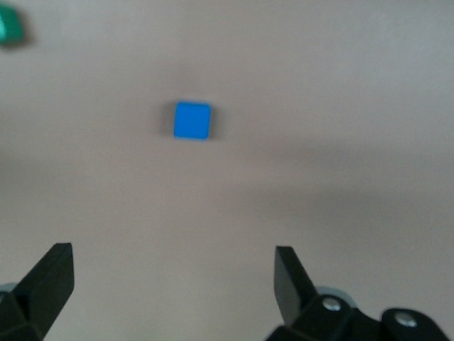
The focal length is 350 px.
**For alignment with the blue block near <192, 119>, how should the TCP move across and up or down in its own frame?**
0.3 centimetres to the right; 3.4 centimetres up

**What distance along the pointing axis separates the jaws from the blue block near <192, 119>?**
roughly 33.5 centimetres

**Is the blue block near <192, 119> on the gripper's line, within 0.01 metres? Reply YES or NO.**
NO

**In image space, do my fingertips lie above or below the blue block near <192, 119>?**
below

